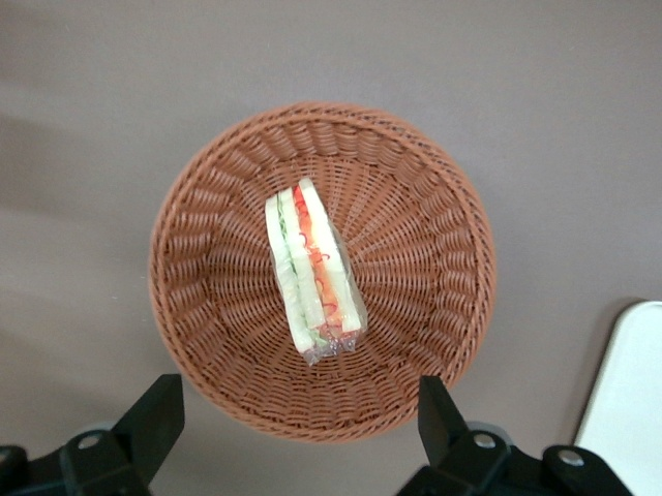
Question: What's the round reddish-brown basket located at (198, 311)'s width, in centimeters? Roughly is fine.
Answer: 29 centimeters.

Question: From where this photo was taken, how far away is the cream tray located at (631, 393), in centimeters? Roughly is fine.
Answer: 40 centimeters.

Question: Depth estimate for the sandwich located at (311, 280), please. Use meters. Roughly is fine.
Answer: 0.28 meters.

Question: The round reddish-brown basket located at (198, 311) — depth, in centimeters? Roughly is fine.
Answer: 37 centimeters.

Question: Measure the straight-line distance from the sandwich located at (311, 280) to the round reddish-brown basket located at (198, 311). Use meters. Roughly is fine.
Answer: 0.15 meters.

